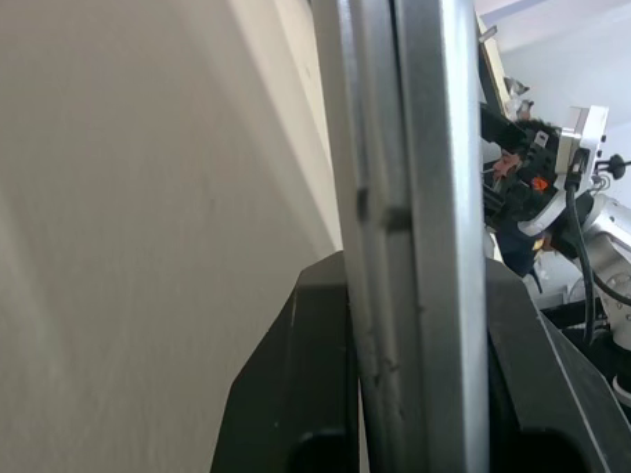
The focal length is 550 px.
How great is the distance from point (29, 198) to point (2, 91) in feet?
0.080

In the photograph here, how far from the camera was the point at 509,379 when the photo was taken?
0.203 feet

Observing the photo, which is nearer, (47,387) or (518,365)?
(518,365)

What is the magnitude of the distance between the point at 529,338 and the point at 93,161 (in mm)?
110

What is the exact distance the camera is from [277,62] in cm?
22.8

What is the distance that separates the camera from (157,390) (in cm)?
12.9

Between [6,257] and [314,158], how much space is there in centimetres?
14.0

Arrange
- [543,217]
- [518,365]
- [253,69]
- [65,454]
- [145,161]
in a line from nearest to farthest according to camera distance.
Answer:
[518,365] → [65,454] → [145,161] → [253,69] → [543,217]

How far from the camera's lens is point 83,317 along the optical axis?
0.120 m

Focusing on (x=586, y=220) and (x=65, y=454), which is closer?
(x=65, y=454)

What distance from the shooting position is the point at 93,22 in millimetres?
146

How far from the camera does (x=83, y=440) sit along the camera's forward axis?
11.2 centimetres

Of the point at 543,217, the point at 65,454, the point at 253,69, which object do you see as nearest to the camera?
the point at 65,454

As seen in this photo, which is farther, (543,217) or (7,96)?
(543,217)

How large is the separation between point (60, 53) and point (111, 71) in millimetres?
15

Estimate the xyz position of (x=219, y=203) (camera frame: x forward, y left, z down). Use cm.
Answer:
(16.7, 2.9, -1.0)

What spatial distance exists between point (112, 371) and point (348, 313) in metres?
0.073

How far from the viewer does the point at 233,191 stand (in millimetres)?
174

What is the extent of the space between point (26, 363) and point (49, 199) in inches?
1.39

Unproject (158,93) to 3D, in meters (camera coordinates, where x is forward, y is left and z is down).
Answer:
(0.159, 0.046, -0.042)

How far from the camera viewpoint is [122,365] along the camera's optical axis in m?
0.124

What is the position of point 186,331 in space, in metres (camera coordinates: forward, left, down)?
(0.141, 0.033, 0.024)

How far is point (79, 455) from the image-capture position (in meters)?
0.111
